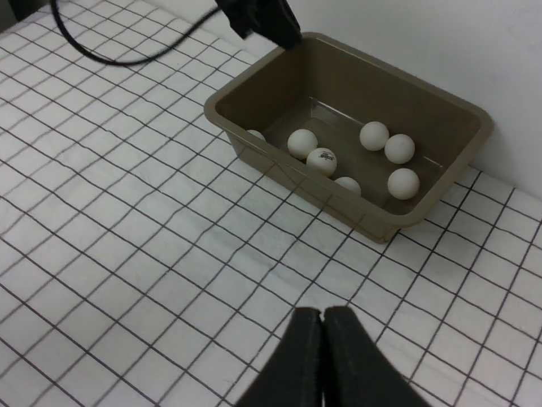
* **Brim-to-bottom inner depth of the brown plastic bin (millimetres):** 98
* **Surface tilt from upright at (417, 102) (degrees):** 3
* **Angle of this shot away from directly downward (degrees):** 41
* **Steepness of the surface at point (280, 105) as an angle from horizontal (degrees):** 78
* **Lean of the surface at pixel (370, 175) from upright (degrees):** 88
